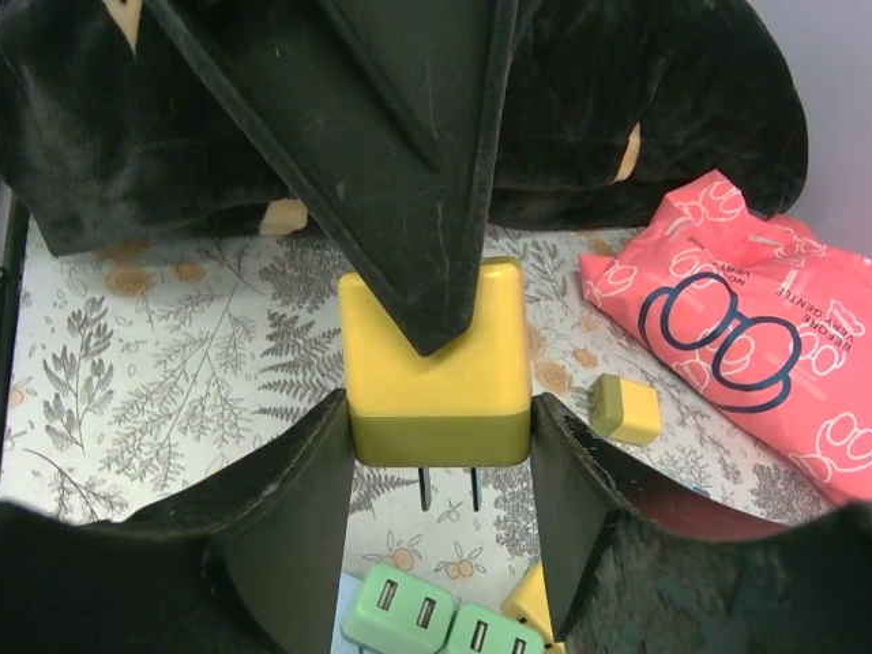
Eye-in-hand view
The teal plug near (481, 623) is positioned to the gripper's right.
The distance from the camera to the teal plug near (481, 623) is 10 inches.
